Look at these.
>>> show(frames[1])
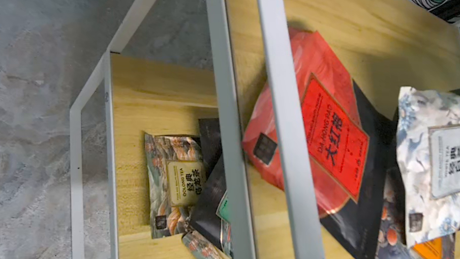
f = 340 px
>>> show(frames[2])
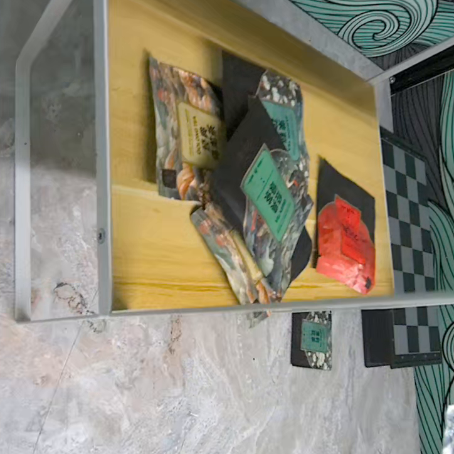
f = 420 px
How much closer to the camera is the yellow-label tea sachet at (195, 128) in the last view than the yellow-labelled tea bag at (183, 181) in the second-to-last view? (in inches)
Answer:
1.9 inches
